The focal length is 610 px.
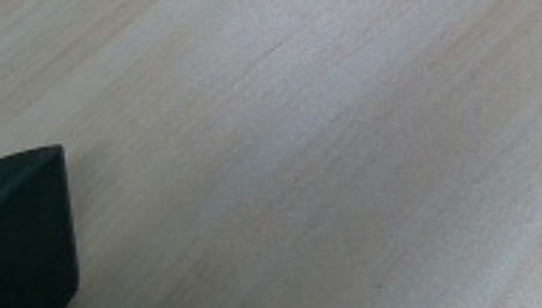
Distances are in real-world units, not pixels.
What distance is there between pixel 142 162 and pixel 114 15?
3.3 cm

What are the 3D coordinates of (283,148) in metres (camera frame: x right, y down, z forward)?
(0.002, -0.001, 0.109)

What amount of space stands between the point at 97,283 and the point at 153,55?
4.4cm

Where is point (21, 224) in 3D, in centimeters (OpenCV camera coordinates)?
(-2.9, 0.8, 7.5)

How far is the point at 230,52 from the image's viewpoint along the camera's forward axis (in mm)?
118

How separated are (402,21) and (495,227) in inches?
1.73

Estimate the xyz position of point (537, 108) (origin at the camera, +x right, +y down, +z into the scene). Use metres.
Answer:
(0.049, -0.008, 0.109)

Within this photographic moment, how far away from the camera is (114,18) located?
123 mm

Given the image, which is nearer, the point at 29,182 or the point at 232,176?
the point at 29,182

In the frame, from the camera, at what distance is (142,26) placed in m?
0.121

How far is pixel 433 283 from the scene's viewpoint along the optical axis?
0.097m

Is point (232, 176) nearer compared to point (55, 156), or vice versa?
point (55, 156)

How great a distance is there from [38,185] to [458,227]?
65 millimetres

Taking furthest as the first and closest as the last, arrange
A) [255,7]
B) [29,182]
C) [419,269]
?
[255,7] → [419,269] → [29,182]

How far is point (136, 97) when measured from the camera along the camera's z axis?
0.377 feet

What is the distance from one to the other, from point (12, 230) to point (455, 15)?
0.088 metres

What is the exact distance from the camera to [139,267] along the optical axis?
0.334ft

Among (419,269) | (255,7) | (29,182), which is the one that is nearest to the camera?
(29,182)

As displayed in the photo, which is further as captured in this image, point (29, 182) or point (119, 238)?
point (119, 238)

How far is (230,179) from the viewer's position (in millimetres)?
107

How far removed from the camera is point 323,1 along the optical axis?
0.121m

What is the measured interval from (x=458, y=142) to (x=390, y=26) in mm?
27

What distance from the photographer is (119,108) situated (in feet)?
0.374
